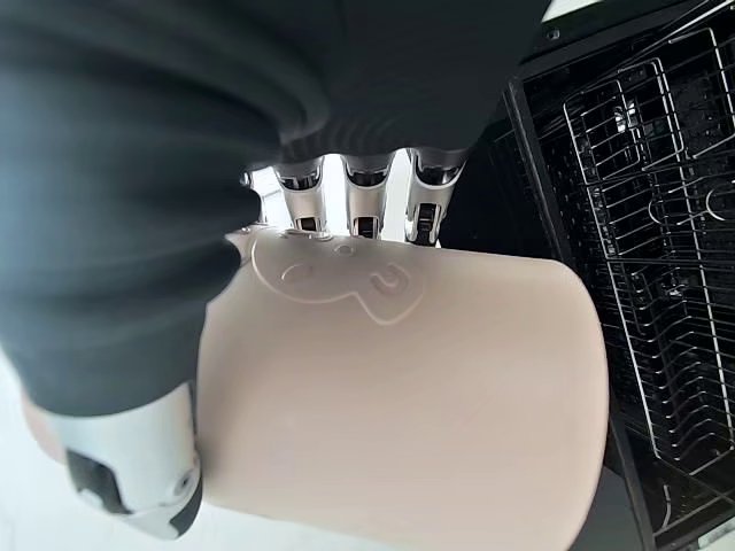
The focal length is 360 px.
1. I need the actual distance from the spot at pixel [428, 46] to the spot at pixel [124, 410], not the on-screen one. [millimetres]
80 millimetres
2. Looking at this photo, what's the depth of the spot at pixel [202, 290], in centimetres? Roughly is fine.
6 centimetres
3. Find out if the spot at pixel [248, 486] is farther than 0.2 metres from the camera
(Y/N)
N
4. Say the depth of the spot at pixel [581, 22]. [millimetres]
266 millimetres
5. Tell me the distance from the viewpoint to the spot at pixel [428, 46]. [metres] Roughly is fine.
0.06 metres
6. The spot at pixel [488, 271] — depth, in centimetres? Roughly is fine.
10 centimetres
